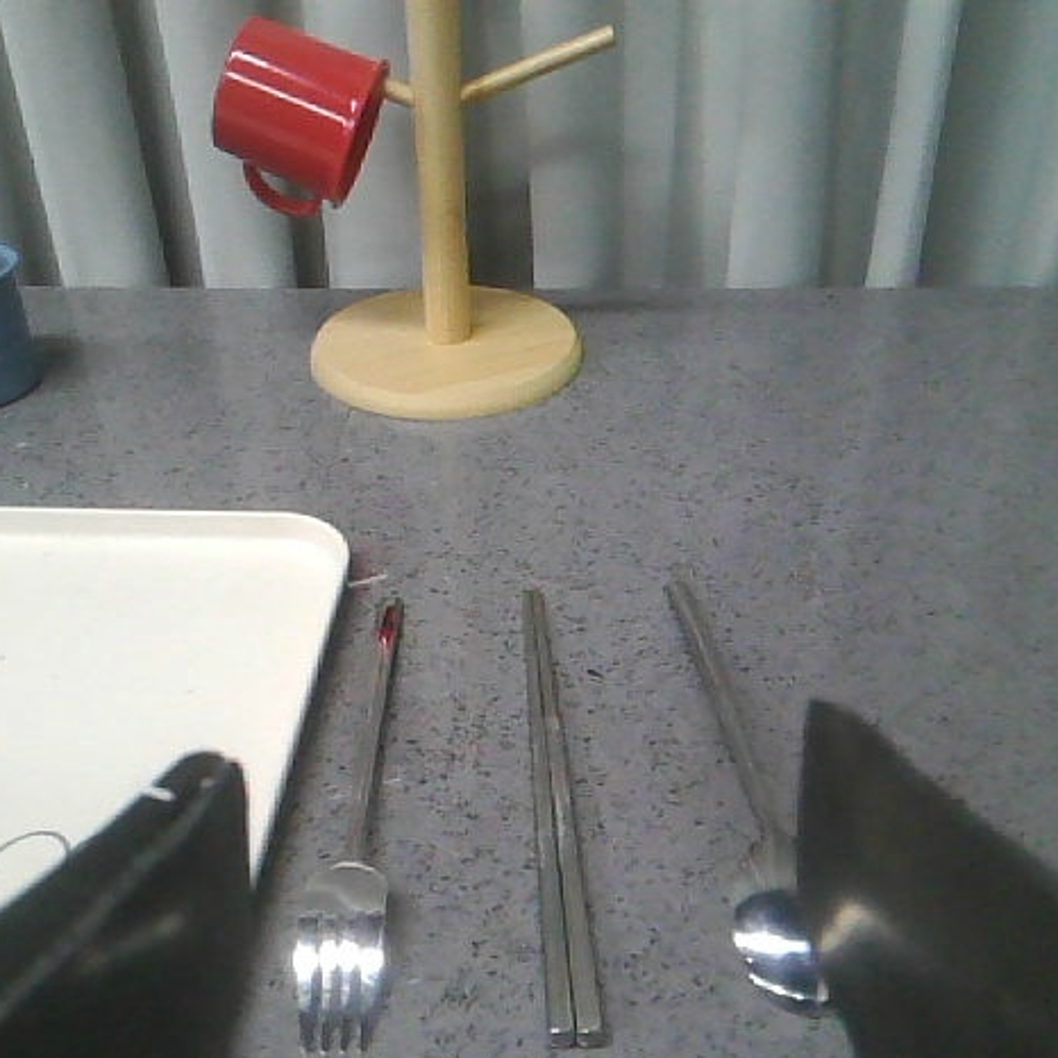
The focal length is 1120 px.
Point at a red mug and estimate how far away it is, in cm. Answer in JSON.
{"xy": [296, 103], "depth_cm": 52.1}
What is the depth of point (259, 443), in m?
0.545
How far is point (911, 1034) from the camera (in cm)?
9.0
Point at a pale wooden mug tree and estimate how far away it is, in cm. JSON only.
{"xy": [457, 350], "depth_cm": 60.0}
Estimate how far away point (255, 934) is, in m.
0.319
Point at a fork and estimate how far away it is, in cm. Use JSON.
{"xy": [346, 897], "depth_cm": 31.4}
